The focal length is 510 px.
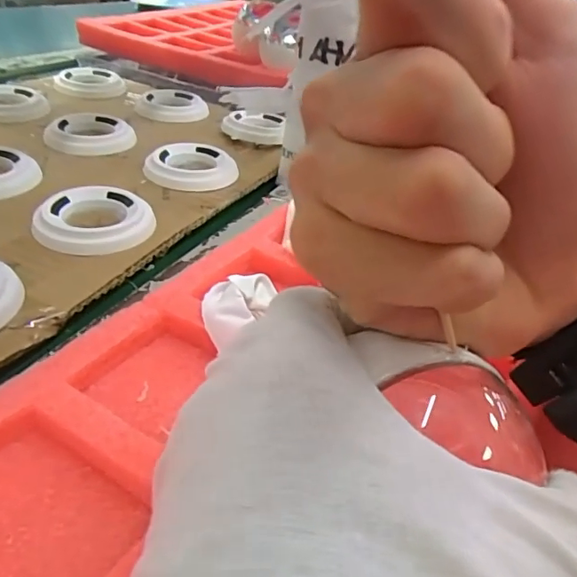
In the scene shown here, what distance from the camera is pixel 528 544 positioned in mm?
95

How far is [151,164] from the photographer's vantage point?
0.387m

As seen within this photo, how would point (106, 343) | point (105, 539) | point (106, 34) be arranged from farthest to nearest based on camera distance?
1. point (106, 34)
2. point (106, 343)
3. point (105, 539)

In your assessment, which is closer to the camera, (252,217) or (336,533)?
(336,533)

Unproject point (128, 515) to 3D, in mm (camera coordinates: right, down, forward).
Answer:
(-52, 73, 163)

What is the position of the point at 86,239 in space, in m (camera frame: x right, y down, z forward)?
(-0.117, -0.029, 0.293)

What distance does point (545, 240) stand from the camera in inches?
5.05

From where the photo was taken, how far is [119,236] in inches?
11.82

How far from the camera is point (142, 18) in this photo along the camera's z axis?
720 mm

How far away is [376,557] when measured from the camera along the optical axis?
0.084 m

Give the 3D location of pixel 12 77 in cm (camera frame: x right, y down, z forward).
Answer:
(-32.3, -24.7, 59.2)

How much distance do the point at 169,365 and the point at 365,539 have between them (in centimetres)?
14.7

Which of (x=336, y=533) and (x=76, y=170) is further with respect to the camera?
(x=76, y=170)

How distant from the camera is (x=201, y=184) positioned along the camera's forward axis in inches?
14.78

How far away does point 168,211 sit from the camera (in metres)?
0.346

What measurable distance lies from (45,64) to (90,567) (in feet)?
2.201

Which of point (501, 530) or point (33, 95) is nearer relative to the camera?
point (501, 530)

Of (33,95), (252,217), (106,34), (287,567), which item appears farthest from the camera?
(106,34)

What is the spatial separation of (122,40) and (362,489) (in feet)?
2.194

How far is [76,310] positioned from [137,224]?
74mm

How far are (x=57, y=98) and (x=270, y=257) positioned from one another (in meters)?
0.352

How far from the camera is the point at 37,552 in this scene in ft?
0.490

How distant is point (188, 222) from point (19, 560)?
229 mm
